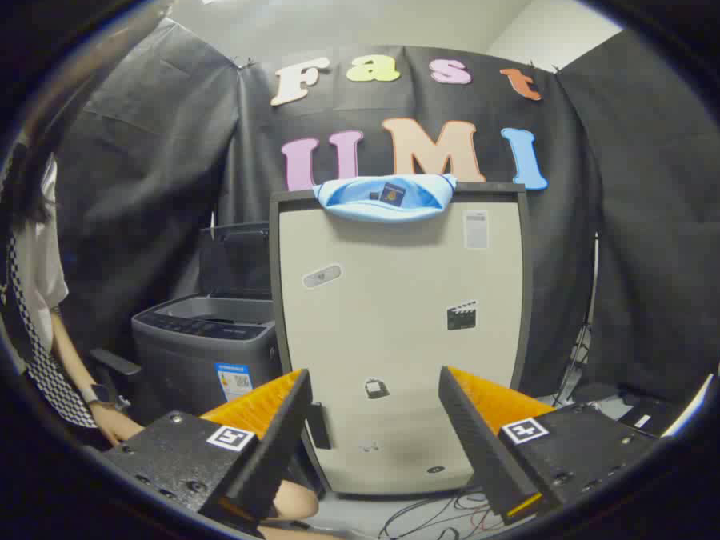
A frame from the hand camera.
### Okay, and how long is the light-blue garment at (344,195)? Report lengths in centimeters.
That's around 15.8 centimetres.

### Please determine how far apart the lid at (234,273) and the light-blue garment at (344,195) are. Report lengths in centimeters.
About 49.9 centimetres.

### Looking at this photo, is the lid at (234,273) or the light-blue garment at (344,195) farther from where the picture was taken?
The lid is the farther one.

